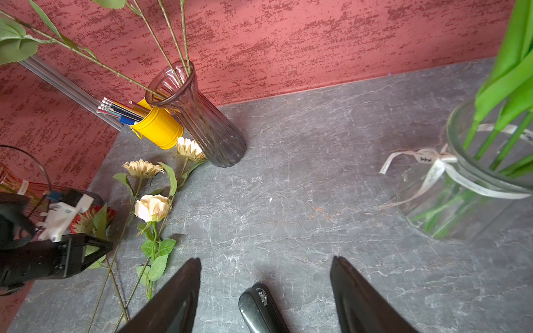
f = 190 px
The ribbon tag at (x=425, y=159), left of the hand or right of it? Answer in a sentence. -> For alignment with the ribbon tag at (x=425, y=159), the direction of travel is right.
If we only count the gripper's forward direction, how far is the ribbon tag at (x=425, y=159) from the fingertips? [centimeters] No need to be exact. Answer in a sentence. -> The fingertips would draw level with the ribbon tag at (x=425, y=159) after a forward move of 14 cm.
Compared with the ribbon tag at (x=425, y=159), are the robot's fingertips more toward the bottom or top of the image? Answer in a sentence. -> The robot's fingertips are nearer the bottom of the image than the ribbon tag at (x=425, y=159).
